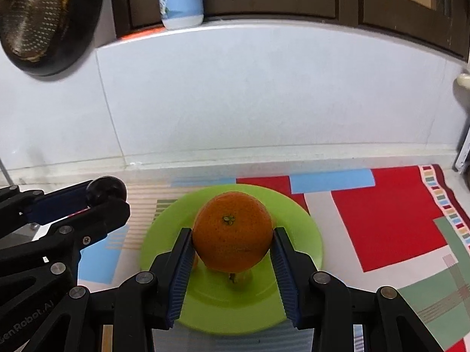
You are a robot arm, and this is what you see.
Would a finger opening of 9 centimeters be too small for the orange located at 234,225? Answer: Nope.
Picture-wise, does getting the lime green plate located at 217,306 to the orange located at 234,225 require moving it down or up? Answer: Up.
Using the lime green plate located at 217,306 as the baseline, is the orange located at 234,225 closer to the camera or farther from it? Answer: Closer.
